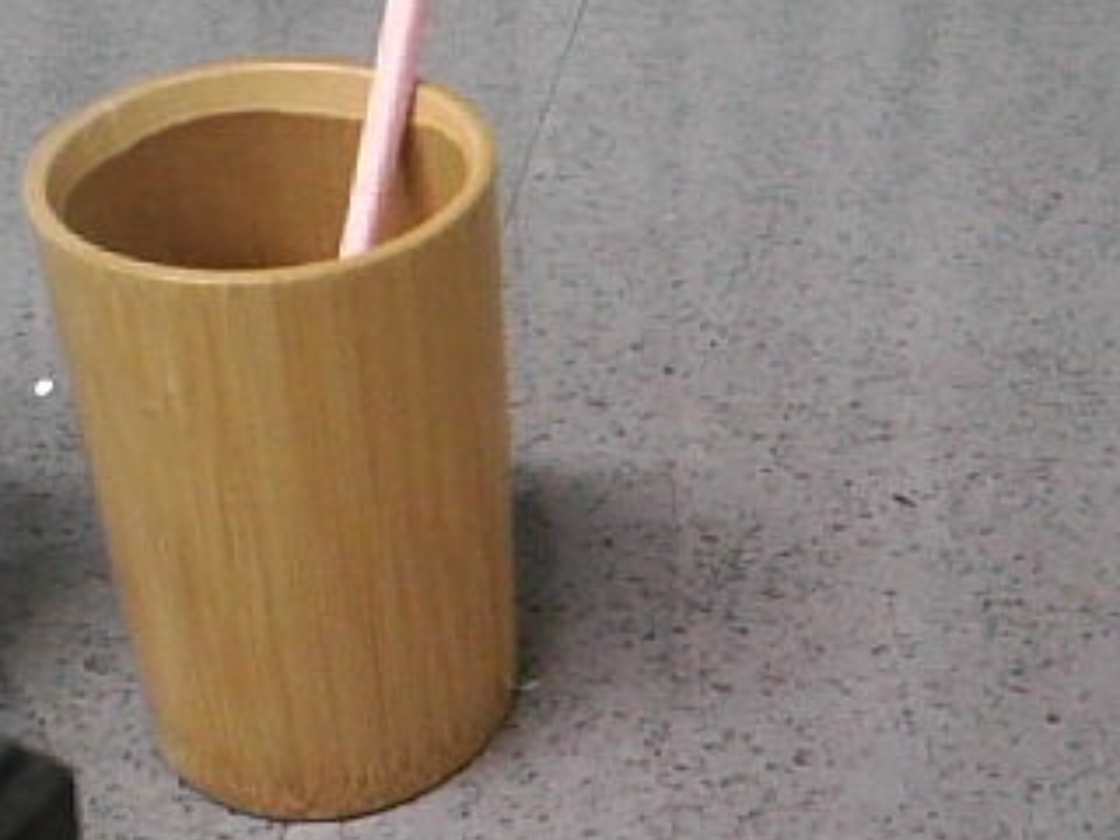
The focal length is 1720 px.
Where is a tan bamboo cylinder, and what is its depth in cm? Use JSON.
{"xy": [292, 411], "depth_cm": 28.7}
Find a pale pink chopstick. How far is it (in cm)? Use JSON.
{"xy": [400, 8], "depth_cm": 30.9}
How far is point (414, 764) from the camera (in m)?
0.347
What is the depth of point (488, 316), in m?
0.309
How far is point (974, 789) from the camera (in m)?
0.353
